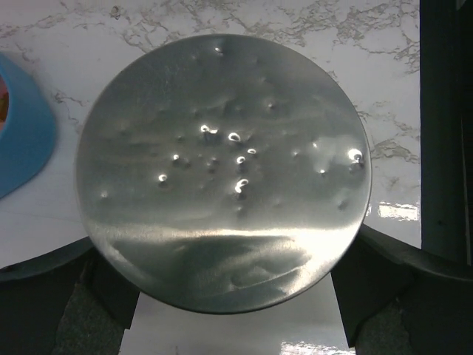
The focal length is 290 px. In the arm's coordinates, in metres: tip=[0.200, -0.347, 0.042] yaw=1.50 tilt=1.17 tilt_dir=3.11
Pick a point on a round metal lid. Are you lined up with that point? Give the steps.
Round metal lid: pixel (224, 166)
Going straight down, the gripper lands at: (237, 214)
Gap right in the picture ≈ 0.004 m
Gap up in the picture ≈ 0.000 m
Picture right, in the arm's axes = (cos(yaw), sin(yaw)) = (cos(1.50), sin(1.50)) = (0.071, 0.997)
Picture up, in the arm's axes = (-sin(yaw), cos(yaw)) = (-0.997, 0.071)
Move = gap right * picture right + gap up * picture up = 0.004 * (0.071, 0.997) + 0.000 * (-0.997, 0.071) = (0.000, 0.004) m
New position = tip + move = (0.200, -0.347) + (0.000, 0.004) = (0.200, -0.343) m
Length of the move = sqrt(0.000^2 + 0.004^2) = 0.004 m
Lined up (within 0.02 m)? 0.004 < 0.02, so yes
